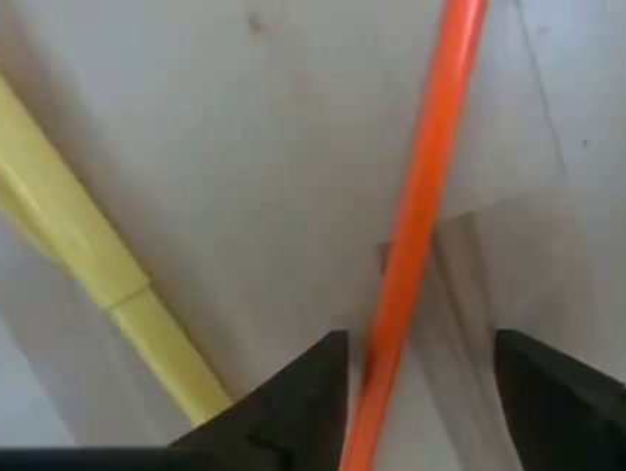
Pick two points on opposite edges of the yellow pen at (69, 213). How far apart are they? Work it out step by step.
Real size ≈ 1.5 cm
Endpoints: (32, 241), (91, 198)
Size in the image = √((91 − 32)² + (241 − 198)²) = 73 px
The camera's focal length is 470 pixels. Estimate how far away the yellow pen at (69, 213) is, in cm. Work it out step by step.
Depth = focal length × real size ÷ size in the image = 470 × 1.5 ÷ 73 = 9.7 cm
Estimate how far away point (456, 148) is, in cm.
9.2
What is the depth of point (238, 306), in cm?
10.2
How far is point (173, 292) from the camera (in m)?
0.102
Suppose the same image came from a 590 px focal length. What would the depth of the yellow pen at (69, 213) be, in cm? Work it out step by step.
Depth = focal length × real size ÷ size in the image = 590 × 1.5 ÷ 73 = 12.1 cm
